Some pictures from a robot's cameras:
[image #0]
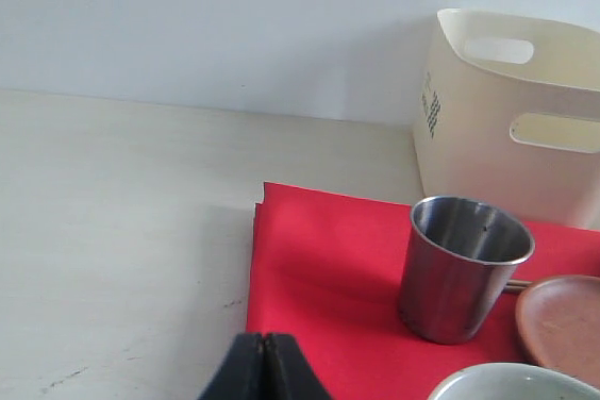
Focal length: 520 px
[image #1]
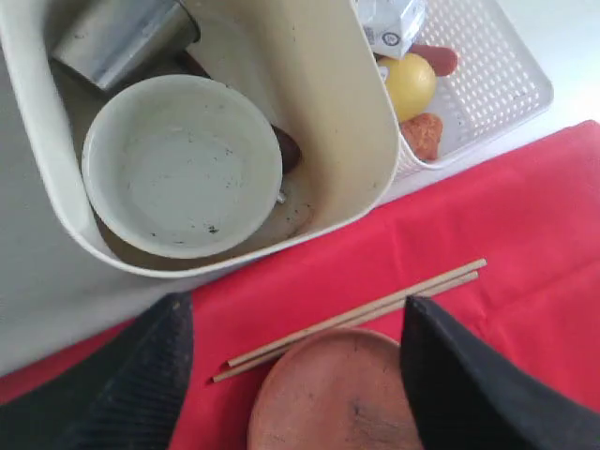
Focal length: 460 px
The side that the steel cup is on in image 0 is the right.
